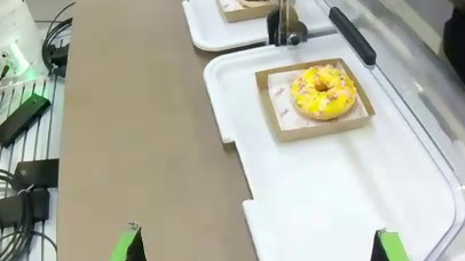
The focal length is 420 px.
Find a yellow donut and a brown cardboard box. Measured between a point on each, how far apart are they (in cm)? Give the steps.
Yellow donut: at (323, 92), depth ≈ 57.5 cm
Brown cardboard box: at (323, 128), depth ≈ 55.8 cm
Difference in the image plane ≈ 5.1 cm
Depth difference = 57.5 − 55.8 = 1.7 cm
Distance = √(difference in the image plane² + depth difference²) = √(5.1² + 1.7²) = 5.4 cm
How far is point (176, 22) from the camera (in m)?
0.798
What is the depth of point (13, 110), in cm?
88.2
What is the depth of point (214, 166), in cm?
54.8
